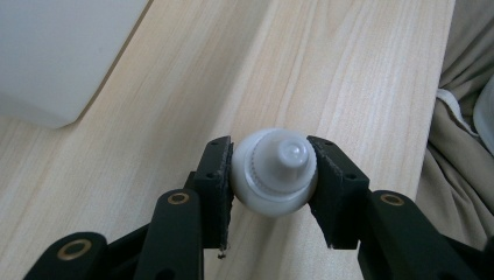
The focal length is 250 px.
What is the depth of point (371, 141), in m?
0.142
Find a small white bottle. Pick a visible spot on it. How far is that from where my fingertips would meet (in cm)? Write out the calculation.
Where the fingertips would meet: pixel (268, 156), depth: about 11.4 cm
Small white bottle: pixel (273, 159), depth: about 7.6 cm
Forward = object depth - fingertip depth = 7.6 - 11.4 = -3.8 cm
Right of the fingertips: about -0.2 cm
Down from the fingertips: about -0.2 cm
Distance = sqrt(forward^2 + right^2 + down^2) = sqrt((-3.8)^2 + (-0.2)^2 + (-0.2)^2) = 3.8 cm
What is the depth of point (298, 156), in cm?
7.5
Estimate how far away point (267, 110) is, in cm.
14.4
